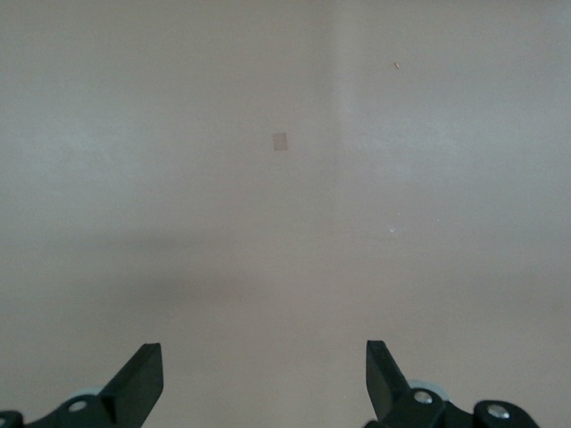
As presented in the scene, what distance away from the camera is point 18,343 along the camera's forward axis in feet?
2.025

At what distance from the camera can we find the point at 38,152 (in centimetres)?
58.2

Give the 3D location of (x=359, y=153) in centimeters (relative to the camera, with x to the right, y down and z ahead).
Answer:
(12.1, -10.8, 58.5)

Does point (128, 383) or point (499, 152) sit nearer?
point (128, 383)

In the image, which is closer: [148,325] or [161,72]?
[161,72]

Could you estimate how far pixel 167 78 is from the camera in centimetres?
57.1

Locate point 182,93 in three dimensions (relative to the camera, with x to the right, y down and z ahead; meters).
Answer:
(-0.176, -0.208, 0.574)

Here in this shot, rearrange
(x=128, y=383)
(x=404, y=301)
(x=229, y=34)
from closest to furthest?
1. (x=128, y=383)
2. (x=229, y=34)
3. (x=404, y=301)

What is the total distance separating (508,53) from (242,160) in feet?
1.568

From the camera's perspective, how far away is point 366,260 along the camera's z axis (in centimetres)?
60.4

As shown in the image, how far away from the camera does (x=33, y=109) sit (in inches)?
22.63

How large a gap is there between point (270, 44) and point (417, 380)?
643 millimetres

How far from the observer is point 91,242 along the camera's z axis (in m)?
0.600

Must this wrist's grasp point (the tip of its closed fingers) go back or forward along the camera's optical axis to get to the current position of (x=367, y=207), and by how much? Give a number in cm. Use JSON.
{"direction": "forward", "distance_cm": 43.0}

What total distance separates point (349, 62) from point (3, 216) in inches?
25.46

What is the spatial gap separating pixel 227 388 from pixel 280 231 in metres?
0.307

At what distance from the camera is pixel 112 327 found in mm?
616

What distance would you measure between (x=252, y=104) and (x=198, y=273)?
0.997 ft

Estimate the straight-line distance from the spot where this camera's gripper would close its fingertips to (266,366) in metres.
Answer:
0.506

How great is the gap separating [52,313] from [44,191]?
0.715 feet

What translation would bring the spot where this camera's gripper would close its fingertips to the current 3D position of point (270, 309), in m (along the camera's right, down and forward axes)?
(-0.021, 0.101, 0.449)

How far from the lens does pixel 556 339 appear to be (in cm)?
62.0

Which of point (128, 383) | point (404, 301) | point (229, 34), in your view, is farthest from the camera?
point (404, 301)

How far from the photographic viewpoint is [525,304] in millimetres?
613

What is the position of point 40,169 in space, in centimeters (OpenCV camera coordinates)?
(-42.3, -8.2, 58.6)

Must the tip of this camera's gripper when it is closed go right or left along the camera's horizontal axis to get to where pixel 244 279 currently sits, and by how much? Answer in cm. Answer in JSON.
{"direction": "left", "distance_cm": 6.7}

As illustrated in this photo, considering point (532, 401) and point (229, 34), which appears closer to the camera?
point (229, 34)
